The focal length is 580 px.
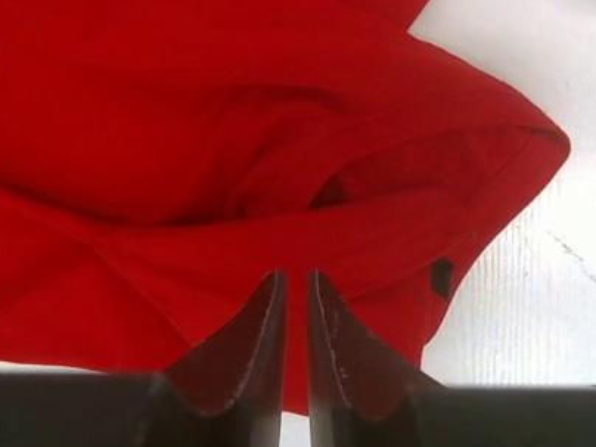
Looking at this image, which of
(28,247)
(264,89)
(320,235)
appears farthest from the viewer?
(28,247)

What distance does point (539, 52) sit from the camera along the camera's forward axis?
27.8 cm

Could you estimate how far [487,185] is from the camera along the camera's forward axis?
268 millimetres

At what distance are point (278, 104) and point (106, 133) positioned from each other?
9.9cm

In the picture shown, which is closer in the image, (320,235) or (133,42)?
(320,235)

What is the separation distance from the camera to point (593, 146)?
0.916ft

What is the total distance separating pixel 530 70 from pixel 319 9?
0.354ft

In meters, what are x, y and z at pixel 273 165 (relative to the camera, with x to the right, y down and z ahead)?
(-0.012, -0.029, 0.285)

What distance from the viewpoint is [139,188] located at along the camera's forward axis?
1.010ft

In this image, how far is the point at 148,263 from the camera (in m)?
0.29

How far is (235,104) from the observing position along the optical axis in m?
0.29

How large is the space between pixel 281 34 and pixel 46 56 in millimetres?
136

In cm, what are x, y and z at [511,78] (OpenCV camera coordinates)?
(10.5, -7.2, 28.2)

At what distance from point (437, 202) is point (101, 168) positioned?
180 mm

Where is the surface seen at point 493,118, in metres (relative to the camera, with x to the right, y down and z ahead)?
(0.090, -0.048, 0.264)

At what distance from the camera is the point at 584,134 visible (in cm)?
27.9

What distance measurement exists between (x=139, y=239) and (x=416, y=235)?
137mm

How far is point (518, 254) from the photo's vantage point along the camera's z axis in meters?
0.29

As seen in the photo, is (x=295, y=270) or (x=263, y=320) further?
(x=295, y=270)

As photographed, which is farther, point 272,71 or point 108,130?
point 108,130

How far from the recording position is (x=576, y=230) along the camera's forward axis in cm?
28.5

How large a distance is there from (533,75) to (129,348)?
0.26 m

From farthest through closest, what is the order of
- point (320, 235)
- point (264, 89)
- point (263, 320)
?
point (264, 89) > point (320, 235) > point (263, 320)
